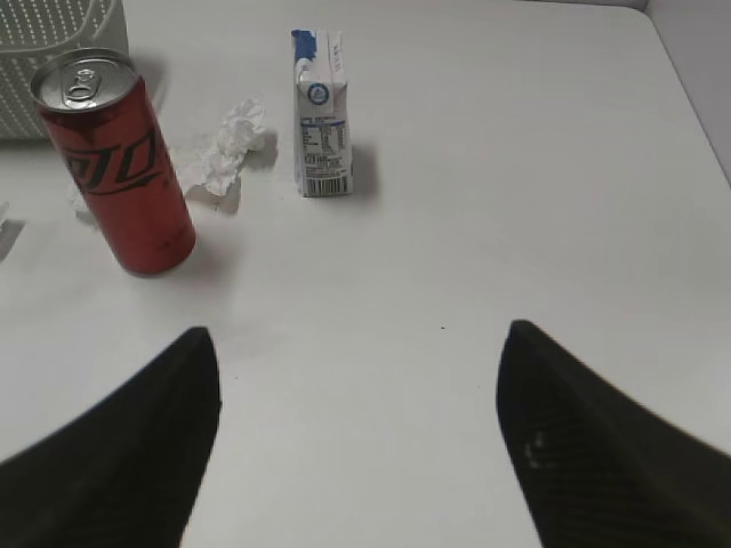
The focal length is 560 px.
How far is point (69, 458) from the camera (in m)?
0.073
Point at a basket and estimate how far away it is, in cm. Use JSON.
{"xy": [39, 29], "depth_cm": 52.9}
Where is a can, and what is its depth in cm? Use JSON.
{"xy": [95, 109], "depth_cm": 27.6}
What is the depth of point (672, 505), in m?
0.061
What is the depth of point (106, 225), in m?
0.341
